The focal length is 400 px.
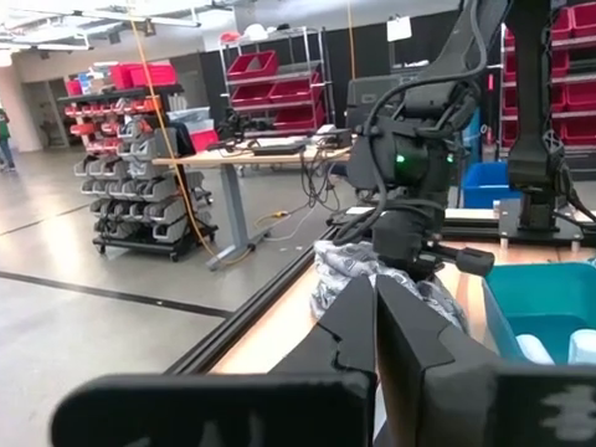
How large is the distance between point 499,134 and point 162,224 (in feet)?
10.13

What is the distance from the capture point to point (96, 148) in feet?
10.11

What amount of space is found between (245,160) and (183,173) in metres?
0.77

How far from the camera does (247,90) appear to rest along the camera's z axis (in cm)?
505.5

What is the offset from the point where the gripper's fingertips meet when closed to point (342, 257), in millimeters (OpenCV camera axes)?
(30, 17, 331)

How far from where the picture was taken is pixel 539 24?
517 mm

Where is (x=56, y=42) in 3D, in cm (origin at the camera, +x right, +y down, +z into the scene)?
(-326.5, -245.4, 570.8)

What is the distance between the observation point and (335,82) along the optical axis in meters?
4.72

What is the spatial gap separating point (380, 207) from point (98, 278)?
2925 millimetres

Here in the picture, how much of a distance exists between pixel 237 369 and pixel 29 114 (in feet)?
22.79

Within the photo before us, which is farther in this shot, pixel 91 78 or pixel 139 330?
pixel 91 78

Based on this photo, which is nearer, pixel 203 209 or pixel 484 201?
pixel 484 201

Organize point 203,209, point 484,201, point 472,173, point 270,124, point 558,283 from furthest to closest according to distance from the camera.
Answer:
point 270,124
point 203,209
point 472,173
point 484,201
point 558,283

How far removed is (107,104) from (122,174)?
18.90 inches

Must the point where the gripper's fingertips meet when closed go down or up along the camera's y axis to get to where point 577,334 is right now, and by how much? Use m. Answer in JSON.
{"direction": "down", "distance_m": 0.078}

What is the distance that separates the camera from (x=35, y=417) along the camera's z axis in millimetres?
1666

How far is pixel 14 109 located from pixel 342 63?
183.84 inches

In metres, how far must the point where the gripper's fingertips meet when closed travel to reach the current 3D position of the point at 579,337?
0.33

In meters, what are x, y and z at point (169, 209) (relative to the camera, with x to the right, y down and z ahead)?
(-0.919, -0.102, 2.979)

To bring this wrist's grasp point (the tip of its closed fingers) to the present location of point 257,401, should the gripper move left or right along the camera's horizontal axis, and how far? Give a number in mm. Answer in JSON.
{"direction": "left", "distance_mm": 22}

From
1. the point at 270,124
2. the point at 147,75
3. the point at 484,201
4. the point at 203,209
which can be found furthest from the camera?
the point at 270,124

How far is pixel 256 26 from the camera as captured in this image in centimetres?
497.7

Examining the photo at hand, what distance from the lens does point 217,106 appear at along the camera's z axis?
18.044ft

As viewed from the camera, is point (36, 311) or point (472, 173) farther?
point (36, 311)

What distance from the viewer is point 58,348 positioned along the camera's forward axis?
2.13 metres

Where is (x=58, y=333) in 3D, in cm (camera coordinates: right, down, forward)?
(-129.3, 59.8, 227.1)

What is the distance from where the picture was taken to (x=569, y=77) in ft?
11.25
